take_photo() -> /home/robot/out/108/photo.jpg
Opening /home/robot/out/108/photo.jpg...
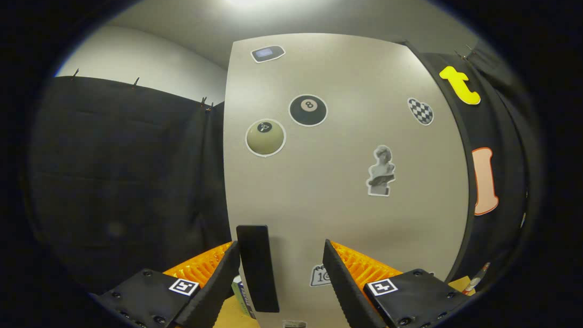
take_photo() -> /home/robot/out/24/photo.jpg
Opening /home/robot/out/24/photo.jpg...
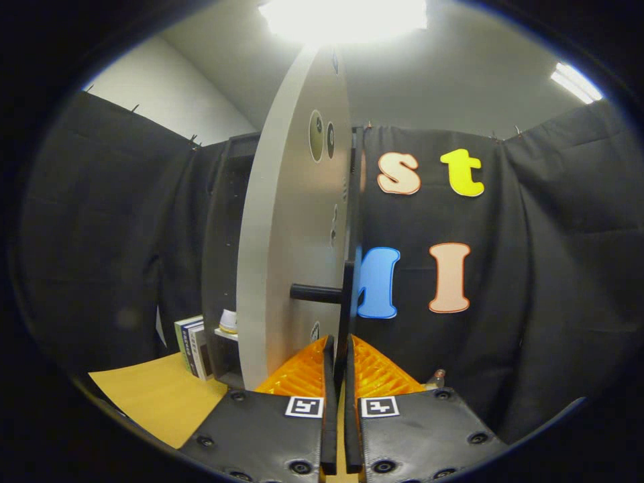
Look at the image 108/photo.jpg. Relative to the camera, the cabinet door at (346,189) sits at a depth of 170 mm.
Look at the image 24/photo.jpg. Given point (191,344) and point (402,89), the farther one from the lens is point (402,89).
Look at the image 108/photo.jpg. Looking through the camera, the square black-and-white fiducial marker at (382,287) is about 58 mm away.
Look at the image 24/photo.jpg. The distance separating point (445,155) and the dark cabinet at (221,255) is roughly 951 mm.
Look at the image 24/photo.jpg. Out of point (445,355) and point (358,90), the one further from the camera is point (358,90).
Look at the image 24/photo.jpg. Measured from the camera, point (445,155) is 775 mm away.
